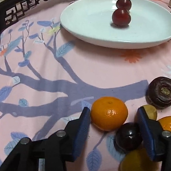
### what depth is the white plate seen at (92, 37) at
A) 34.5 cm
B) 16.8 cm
B

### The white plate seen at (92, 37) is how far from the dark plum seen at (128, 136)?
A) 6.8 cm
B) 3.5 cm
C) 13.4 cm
C

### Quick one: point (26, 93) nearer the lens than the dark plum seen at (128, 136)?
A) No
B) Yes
A

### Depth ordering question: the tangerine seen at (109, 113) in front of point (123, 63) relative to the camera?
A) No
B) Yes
B

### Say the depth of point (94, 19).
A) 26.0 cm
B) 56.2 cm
A

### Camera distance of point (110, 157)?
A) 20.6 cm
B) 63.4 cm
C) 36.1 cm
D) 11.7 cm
D

